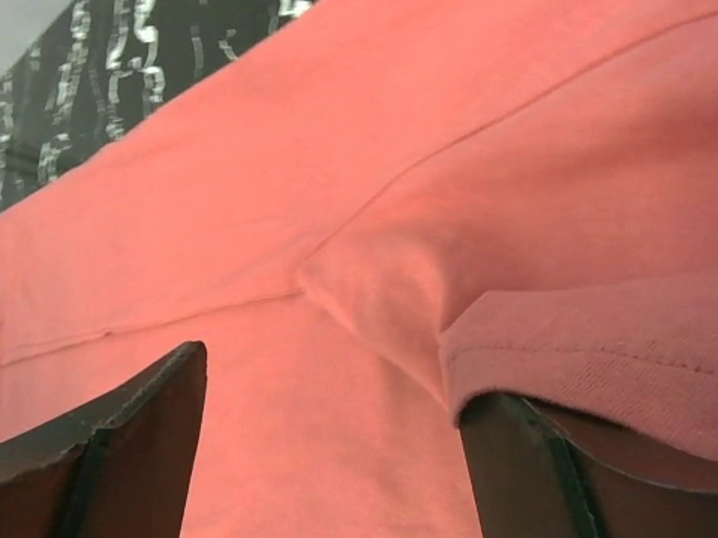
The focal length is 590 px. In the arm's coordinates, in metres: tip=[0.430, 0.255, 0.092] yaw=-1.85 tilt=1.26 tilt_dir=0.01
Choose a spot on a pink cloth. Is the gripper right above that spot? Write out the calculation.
Pink cloth: pixel (535, 192)
Where the gripper would land: (470, 380)
Error right in the picture ≈ 0.032 m
Error up in the picture ≈ 0.057 m
Picture right, in the arm's axes = (cos(yaw), sin(yaw)) = (cos(-1.85), sin(-1.85)) = (-0.276, -0.961)
Picture up, in the arm's axes = (-sin(yaw), cos(yaw)) = (0.961, -0.276)
Move = error right * picture right + error up * picture up = 0.032 * (-0.276, -0.961) + 0.057 * (0.961, -0.276) = (0.046, -0.046) m
Goal = tip + move = (0.430, 0.255) + (0.046, -0.046) = (0.476, 0.209) m
Distance to move = sqrt(0.046^2 + (-0.046)^2) = 0.065 m
Lined up (within 0.02 m)? 0.065 >= 0.02, so no
